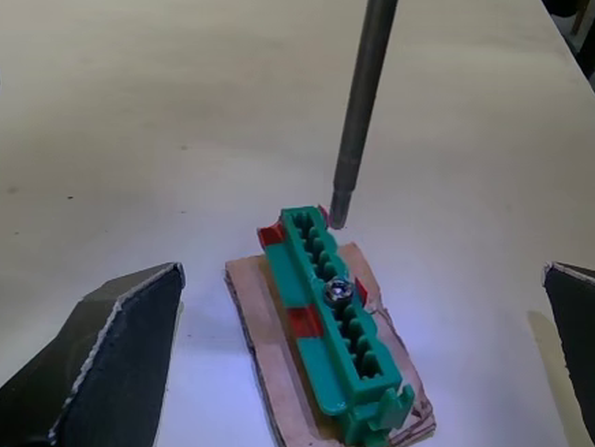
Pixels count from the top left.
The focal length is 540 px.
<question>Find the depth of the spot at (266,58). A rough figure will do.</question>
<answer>20 cm</answer>
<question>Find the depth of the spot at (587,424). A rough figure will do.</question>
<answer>8 cm</answer>
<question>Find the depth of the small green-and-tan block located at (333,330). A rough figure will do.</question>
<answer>9 cm</answer>
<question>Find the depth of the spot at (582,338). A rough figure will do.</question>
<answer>8 cm</answer>
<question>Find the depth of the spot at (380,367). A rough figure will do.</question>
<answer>9 cm</answer>
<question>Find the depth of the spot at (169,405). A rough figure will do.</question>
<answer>10 cm</answer>
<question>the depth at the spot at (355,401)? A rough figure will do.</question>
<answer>9 cm</answer>
